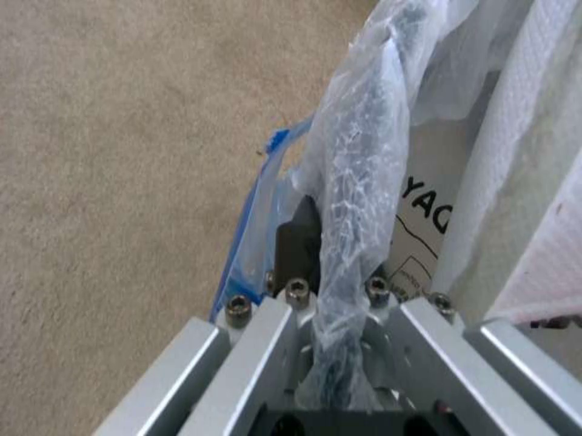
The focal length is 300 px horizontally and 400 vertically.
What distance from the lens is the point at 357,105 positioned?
10.5 centimetres

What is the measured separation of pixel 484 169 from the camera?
0.134 m

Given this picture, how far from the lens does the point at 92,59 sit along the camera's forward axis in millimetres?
426

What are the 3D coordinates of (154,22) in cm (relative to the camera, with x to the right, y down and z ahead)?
(-22.9, -24.8, 49.0)

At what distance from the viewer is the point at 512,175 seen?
0.126 m

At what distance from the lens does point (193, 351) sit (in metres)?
0.076

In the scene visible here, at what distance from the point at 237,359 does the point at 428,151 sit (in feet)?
0.609

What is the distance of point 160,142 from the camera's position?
412 millimetres

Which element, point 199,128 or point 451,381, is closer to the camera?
point 451,381

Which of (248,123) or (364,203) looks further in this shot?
(248,123)

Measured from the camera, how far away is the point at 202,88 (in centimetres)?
47.1

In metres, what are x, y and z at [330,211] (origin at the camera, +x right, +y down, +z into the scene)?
(0.014, -0.002, 0.103)

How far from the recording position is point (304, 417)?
63mm

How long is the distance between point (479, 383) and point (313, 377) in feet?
0.157

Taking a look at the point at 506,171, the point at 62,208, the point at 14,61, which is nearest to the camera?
the point at 506,171

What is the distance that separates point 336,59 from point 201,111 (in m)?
0.303

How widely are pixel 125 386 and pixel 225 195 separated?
206 mm

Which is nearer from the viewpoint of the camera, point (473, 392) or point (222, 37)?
point (473, 392)

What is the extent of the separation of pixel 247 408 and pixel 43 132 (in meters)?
0.440

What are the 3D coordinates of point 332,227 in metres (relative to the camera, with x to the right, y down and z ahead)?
(0.014, 0.002, 0.102)

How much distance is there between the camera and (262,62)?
53.7 cm

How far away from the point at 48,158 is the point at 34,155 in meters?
0.014

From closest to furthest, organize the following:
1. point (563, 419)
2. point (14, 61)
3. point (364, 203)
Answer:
point (563, 419) → point (364, 203) → point (14, 61)
